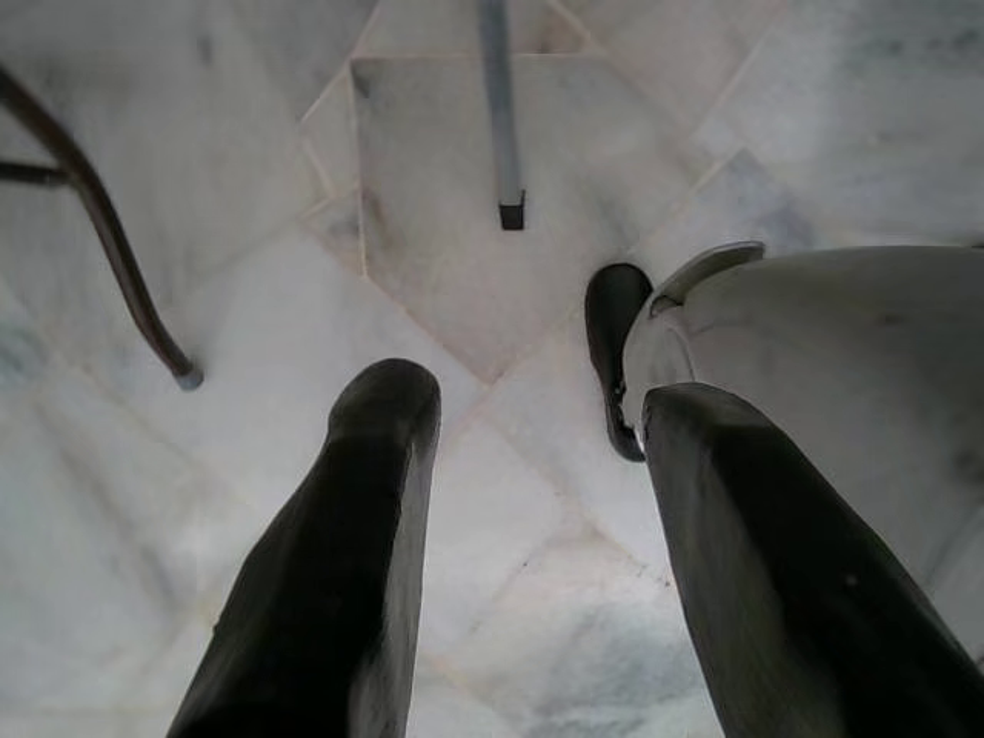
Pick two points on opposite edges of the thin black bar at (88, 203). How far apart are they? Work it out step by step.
Physical span ≈ 31.3 cm
Endpoints: (10, 75), (199, 385)
Span in the image = sqrt((199 - 10)^2 + (385 - 75)^2) = 363 px
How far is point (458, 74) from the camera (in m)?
0.58
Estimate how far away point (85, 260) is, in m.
0.64
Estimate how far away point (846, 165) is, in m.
0.57
